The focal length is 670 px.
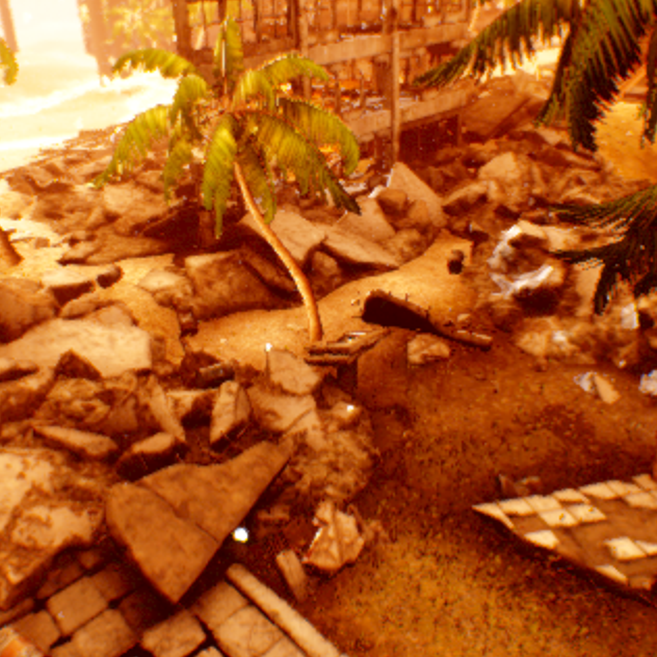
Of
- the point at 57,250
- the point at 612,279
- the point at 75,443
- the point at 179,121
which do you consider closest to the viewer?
the point at 612,279

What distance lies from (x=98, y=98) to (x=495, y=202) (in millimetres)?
62807

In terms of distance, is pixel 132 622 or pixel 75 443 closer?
pixel 132 622

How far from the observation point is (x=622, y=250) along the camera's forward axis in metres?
8.83

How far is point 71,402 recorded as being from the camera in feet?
48.6

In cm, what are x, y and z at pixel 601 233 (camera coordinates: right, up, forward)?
(824, 302, 2061)

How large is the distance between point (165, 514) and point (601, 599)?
7.36m

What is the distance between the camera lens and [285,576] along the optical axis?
38.2 feet

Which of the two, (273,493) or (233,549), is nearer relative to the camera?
(233,549)

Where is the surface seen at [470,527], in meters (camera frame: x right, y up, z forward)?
(2.74, -3.79, 13.97)

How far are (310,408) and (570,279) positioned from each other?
370 inches

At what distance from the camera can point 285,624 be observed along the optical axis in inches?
431

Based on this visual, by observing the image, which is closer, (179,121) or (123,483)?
(123,483)

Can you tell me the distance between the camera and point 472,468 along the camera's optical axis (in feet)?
50.0

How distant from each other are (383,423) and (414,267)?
7.87m

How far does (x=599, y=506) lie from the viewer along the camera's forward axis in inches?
535

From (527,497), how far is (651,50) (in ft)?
29.3

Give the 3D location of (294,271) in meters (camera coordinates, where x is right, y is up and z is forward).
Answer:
(-1.01, 1.69, 18.33)

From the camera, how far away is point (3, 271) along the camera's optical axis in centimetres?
2386

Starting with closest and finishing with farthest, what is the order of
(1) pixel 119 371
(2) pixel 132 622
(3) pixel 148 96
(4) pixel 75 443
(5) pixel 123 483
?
(2) pixel 132 622 < (5) pixel 123 483 < (4) pixel 75 443 < (1) pixel 119 371 < (3) pixel 148 96

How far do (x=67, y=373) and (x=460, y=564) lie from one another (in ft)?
32.3

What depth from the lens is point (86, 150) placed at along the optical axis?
38.1 m

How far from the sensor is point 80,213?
27.6 meters
